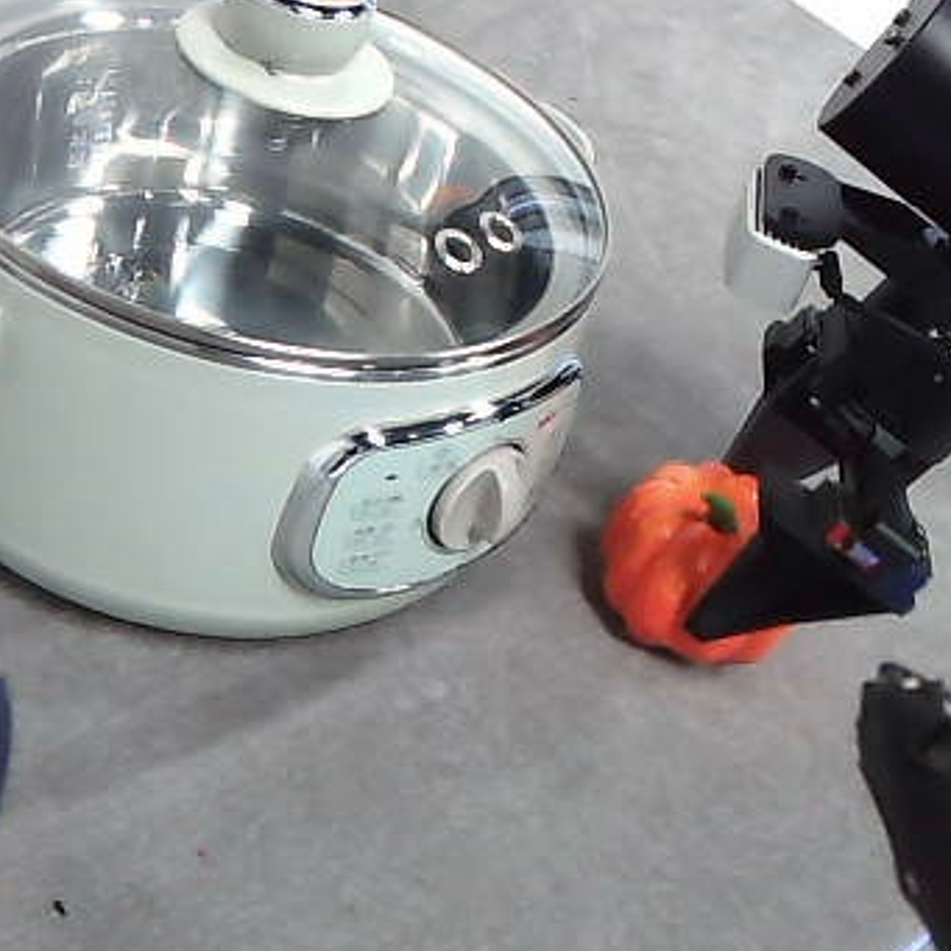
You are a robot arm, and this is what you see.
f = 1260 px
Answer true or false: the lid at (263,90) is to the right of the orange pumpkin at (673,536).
false
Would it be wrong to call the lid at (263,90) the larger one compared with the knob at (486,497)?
no
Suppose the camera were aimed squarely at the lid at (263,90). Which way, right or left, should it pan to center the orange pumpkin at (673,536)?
right
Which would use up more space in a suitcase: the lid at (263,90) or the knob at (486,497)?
the lid
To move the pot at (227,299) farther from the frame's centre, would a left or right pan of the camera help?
right
